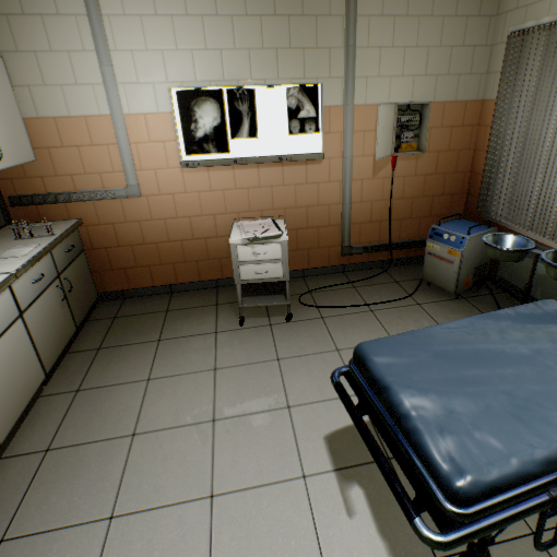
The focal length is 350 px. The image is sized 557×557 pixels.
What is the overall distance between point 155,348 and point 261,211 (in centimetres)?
171

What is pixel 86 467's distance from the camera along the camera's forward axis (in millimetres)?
2154

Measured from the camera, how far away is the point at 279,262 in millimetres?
3044

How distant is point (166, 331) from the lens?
3336 mm

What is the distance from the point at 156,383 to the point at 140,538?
1.08 metres

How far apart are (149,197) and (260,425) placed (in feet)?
7.98

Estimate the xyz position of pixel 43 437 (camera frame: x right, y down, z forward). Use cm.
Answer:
(-149, 101, 237)

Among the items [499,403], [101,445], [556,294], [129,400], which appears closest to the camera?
[499,403]

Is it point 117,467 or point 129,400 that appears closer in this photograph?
point 117,467

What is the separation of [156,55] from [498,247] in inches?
129

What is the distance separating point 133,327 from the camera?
3.44 meters

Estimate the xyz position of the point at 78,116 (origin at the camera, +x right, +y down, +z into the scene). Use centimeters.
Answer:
(-177, -145, 313)

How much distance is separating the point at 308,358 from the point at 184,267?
1826 mm

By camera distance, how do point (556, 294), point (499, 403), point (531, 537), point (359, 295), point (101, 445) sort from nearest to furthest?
point (499, 403)
point (531, 537)
point (101, 445)
point (556, 294)
point (359, 295)

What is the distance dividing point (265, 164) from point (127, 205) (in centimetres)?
144

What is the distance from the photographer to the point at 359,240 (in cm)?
406

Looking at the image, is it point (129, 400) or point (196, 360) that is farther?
point (196, 360)

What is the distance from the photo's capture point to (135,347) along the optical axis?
315 cm

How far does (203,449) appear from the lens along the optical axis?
2.20 metres

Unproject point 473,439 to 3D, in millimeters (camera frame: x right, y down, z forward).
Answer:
(663, 542, 1177)

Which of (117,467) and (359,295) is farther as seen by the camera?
(359,295)

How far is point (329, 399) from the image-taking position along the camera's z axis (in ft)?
8.10

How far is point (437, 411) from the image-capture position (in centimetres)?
130
